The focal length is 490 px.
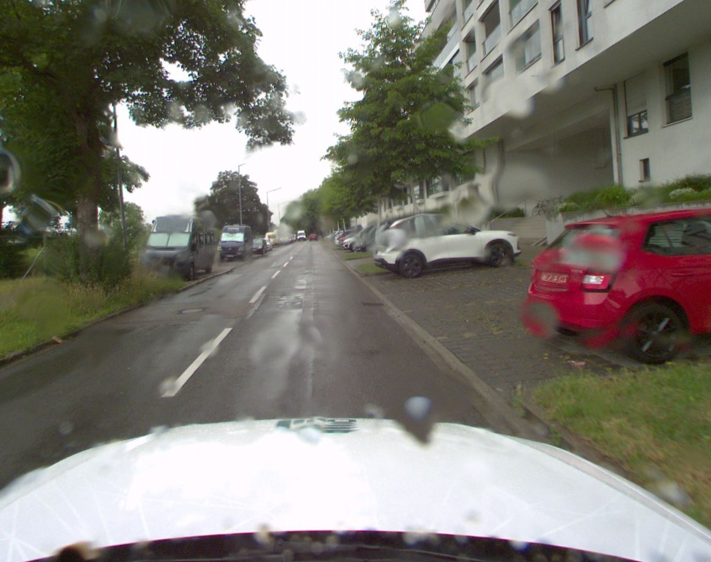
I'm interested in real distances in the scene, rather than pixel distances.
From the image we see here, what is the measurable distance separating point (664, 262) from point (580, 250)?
2.45ft

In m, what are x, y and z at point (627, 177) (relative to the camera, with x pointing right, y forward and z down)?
(10.97, 20.78, -4.23)

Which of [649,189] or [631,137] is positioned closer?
[649,189]

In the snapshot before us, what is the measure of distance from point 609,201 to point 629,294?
13689 millimetres

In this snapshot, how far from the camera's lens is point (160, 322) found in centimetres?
919

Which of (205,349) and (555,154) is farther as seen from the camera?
(555,154)

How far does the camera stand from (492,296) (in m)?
10.2

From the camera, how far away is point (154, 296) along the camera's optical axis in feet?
43.2

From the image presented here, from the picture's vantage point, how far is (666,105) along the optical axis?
18.4 meters

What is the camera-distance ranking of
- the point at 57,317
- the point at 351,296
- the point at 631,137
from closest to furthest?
the point at 57,317
the point at 351,296
the point at 631,137

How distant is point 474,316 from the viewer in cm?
835

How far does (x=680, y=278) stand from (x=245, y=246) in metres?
31.2

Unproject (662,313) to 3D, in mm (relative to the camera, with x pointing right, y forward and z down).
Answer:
(3012, 5238, 292)

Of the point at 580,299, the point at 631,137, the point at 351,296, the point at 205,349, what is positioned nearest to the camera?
the point at 580,299

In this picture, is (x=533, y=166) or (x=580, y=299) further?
(x=533, y=166)

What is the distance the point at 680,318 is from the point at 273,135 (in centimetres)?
1106

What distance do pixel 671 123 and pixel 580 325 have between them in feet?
54.3

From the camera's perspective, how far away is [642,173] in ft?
65.5

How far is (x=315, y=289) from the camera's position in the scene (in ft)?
42.8

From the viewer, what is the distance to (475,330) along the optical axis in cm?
736

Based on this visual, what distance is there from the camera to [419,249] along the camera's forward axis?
15.1 m

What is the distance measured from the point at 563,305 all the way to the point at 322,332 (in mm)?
3330

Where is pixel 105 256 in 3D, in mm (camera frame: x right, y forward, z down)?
(-6303, 11734, -594)
